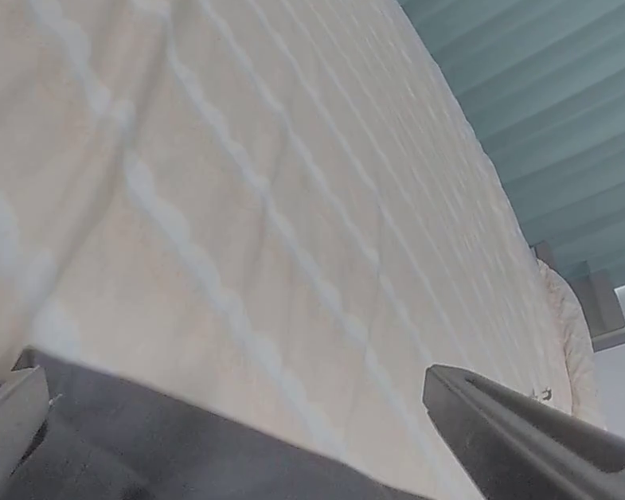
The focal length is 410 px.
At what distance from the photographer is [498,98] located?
4.909ft

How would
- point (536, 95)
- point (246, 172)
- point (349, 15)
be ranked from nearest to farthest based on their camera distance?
point (246, 172)
point (349, 15)
point (536, 95)

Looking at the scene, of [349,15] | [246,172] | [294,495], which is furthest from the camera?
[349,15]

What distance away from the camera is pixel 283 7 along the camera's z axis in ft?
1.281

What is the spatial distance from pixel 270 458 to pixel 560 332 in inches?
54.61

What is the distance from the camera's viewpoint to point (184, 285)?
0.193 metres

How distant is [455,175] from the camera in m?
0.764

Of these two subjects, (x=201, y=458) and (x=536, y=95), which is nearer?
(x=201, y=458)

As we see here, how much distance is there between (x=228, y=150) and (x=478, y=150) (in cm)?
109.9

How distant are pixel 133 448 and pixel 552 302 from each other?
155.9 cm

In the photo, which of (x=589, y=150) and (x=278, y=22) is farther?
(x=589, y=150)

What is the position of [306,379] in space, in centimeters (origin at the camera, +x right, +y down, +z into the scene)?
(-0.2, 7.7, 24.8)

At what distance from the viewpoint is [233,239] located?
0.752 feet

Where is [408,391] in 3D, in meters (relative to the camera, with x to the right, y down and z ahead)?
(0.082, 0.120, 0.351)

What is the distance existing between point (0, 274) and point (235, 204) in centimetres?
13.9

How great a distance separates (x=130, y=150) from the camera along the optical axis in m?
0.184

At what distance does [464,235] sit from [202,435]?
1.939 feet

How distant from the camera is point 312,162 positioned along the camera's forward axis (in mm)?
331

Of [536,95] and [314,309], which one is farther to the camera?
[536,95]

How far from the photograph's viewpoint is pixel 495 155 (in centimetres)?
163.6

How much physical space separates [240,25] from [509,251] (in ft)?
2.952

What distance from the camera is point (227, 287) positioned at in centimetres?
21.6

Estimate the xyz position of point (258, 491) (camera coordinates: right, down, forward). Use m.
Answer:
(-0.020, 0.108, 0.174)
